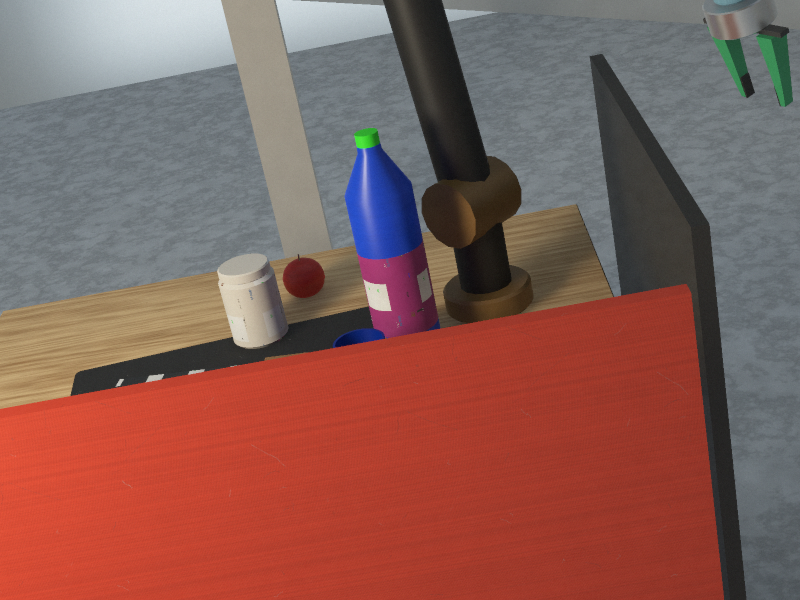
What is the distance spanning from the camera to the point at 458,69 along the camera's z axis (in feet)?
5.692

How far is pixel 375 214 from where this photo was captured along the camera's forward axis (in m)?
1.673

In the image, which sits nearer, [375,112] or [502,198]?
[502,198]

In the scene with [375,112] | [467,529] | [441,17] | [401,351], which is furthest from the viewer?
[375,112]

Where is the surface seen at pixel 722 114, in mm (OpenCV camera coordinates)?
(1060, -610, 4381)

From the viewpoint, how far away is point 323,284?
2.014m

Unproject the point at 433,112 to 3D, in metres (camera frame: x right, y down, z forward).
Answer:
(0.044, -0.244, 1.737)

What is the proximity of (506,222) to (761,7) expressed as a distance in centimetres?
82.2

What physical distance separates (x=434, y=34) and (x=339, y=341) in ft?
1.350

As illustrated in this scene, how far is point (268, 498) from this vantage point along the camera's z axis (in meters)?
1.315

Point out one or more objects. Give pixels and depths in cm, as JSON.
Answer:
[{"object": "jar", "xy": [252, 301], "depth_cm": 185.5}]

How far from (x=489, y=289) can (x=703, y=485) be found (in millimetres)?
573

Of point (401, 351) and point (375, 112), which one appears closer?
point (401, 351)

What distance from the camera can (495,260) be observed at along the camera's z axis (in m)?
1.816

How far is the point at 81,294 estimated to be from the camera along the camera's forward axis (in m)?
4.036

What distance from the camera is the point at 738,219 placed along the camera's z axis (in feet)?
11.881

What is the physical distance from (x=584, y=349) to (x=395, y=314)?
51.3cm

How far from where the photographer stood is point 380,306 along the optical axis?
1.737 meters
